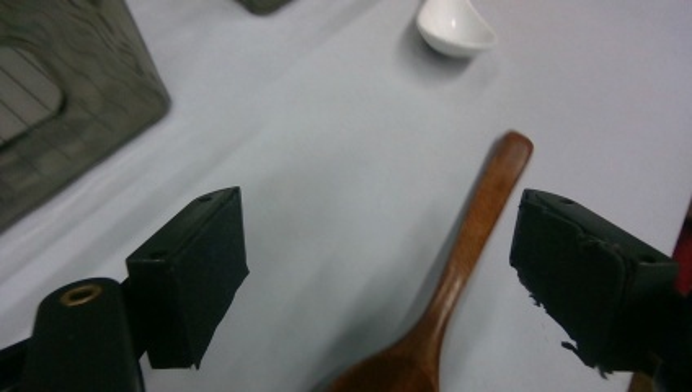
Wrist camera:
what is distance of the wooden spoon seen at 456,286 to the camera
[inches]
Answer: 5.2 inches
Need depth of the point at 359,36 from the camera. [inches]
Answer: 7.8 inches
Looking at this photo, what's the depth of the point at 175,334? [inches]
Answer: 2.6 inches
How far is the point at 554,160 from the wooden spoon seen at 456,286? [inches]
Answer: 3.6 inches
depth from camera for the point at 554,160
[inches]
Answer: 6.9 inches
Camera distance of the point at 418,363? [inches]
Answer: 4.6 inches
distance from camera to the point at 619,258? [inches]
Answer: 2.5 inches
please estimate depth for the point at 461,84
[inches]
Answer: 7.5 inches
